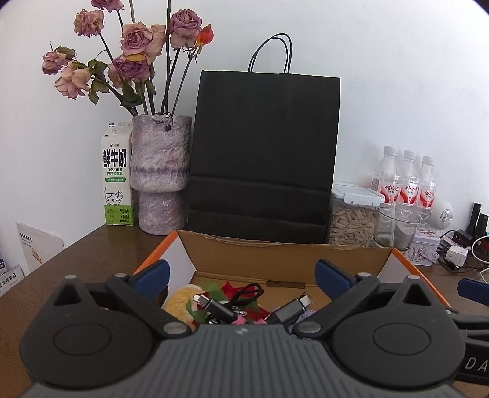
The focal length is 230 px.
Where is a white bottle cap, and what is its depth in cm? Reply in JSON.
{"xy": [387, 149], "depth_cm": 41.3}
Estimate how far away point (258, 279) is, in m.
0.319
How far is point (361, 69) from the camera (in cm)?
40.2
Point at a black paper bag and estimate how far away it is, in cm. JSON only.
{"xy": [263, 145], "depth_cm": 37.9}
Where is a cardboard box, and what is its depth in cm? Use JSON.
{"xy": [282, 268], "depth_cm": 31.1}
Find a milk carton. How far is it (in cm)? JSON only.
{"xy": [119, 203], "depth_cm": 45.9}
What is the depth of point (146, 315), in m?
0.063
